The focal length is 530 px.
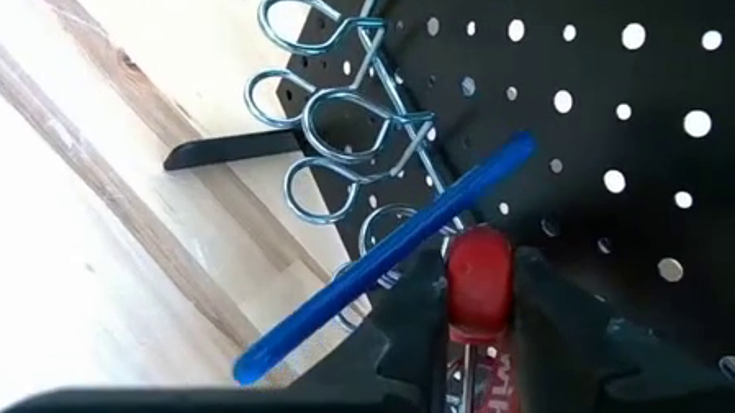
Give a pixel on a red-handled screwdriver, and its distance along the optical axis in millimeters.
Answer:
(473, 289), 94 millimeters

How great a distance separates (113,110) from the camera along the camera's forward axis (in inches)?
10.63

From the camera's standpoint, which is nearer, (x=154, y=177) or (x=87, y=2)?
(x=154, y=177)

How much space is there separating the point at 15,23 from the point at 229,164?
0.12 meters

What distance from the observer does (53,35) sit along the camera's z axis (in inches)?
10.91

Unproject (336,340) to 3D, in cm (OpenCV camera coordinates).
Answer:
(-1.4, 6.2, 25.5)

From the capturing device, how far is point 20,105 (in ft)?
0.83

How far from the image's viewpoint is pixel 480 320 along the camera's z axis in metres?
0.09

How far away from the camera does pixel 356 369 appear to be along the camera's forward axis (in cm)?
6.3

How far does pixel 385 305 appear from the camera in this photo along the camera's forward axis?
0.08 metres

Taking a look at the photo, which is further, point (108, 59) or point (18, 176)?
point (108, 59)

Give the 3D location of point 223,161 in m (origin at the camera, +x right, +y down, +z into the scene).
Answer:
(-0.072, -0.023, 0.279)

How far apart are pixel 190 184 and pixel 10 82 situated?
91 millimetres

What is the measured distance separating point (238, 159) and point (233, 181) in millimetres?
13

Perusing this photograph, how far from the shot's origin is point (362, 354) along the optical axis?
6.6cm

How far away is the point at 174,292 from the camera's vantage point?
0.24 metres

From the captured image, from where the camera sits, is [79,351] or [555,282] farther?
[79,351]

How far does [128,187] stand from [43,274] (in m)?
0.05
